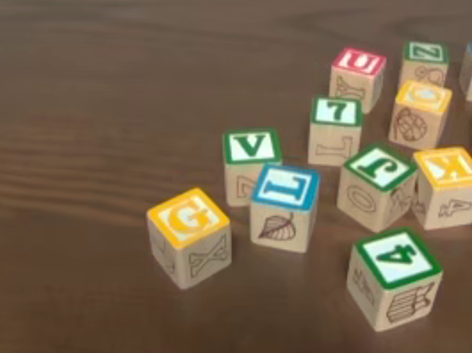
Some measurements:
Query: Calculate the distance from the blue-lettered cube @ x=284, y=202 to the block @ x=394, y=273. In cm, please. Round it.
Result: 6 cm
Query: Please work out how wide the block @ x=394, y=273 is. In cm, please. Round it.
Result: 4 cm
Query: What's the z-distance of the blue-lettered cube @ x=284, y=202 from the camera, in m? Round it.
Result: 0.28 m
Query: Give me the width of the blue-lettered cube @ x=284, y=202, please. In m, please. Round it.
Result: 0.03 m
